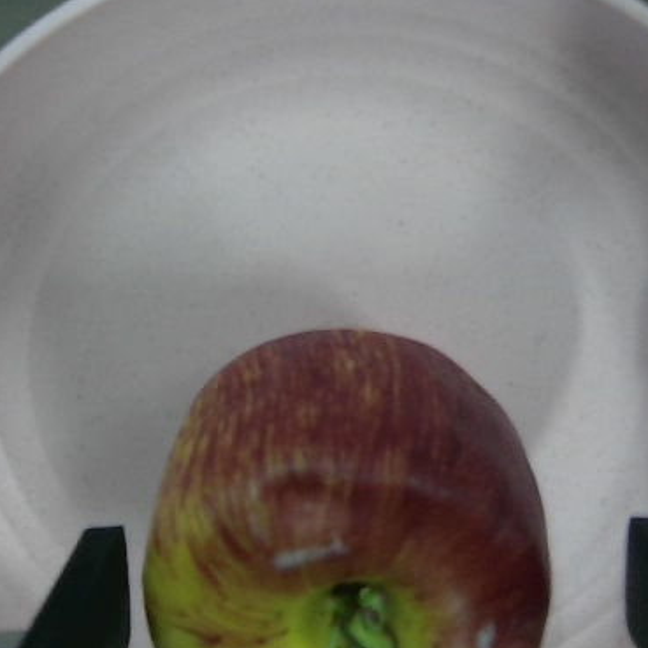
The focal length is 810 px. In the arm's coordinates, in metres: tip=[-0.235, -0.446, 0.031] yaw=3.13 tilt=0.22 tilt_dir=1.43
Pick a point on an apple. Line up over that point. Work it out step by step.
Apple: at (350, 511)
Spot straight below the gripper: (363, 457)
Gap right in the picture: about -0.004 m
Gap up in the picture: about 0.033 m (measured parallel to the ground, though from here the point appears below the landing spot)
Picture right, in the arm's axes = (cos(yaw), sin(yaw)) = (cos(3.13), sin(3.13)) = (-1.000, 0.012)
Picture up, in the arm's axes = (-sin(yaw), cos(yaw)) = (-0.012, -1.000)
Move = gap right * picture right + gap up * picture up = -0.004 * (-1.000, 0.012) + 0.033 * (-0.012, -1.000) = (0.004, -0.033) m
Target = tip + move = (-0.235, -0.446) + (0.004, -0.033) = (-0.231, -0.479) m
Distance to move = sqrt(0.004^2 + (-0.033)^2) = 0.033 m
Lined up before moving (within 0.02 m)? 0.033 >= 0.02, so no
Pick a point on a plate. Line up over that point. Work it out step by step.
Plate: at (420, 132)
Spot straight below the gripper: (363, 457)
Gap right in the picture: about 0.011 m
Gap up in the picture: about 0.076 m
Picture right, in the arm's axes = (cos(yaw), sin(yaw)) = (cos(3.13), sin(3.13)) = (-1.000, 0.012)
Picture up, in the arm's axes = (-sin(yaw), cos(yaw)) = (-0.012, -1.000)
Move = gap right * picture right + gap up * picture up = 0.011 * (-1.000, 0.012) + 0.076 * (-0.012, -1.000) = (-0.012, -0.076) m
Target = tip + move = (-0.235, -0.446) + (-0.012, -0.076) = (-0.247, -0.522) m
Distance to move = sqrt((-0.012)^2 + (-0.076)^2) = 0.077 m
Lined up before moving (within 0.02 m)? 0.077 >= 0.02, so no
